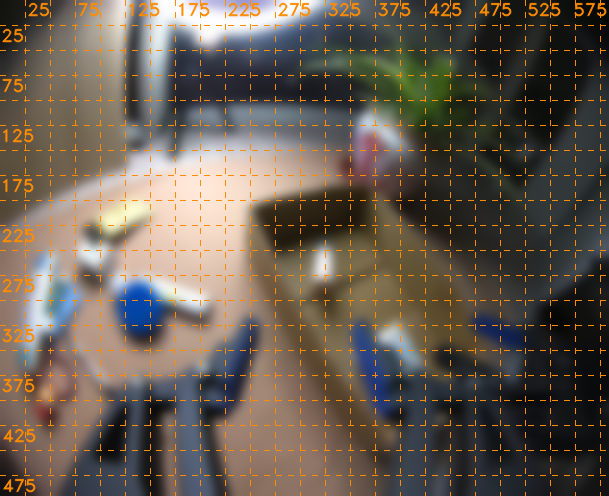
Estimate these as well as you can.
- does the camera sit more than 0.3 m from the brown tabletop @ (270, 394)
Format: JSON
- {"estimate": false}
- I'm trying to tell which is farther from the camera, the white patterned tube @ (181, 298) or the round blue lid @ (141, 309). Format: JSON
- {"estimate": "white patterned tube"}
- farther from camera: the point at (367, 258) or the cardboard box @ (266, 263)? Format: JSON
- {"estimate": "point at (367, 258)"}
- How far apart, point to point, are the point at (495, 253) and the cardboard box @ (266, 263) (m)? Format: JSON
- {"estimate_m": 0.568}
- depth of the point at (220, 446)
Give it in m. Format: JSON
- {"estimate_m": 0.144}
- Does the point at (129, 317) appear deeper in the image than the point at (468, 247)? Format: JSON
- {"estimate": false}
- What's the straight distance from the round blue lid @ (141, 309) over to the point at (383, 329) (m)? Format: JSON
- {"estimate_m": 0.250}
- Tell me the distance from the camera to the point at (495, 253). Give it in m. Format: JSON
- {"estimate_m": 0.448}
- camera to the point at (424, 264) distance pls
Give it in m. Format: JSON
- {"estimate_m": 0.257}
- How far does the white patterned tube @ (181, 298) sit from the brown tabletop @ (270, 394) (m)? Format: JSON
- {"estimate_m": 0.122}
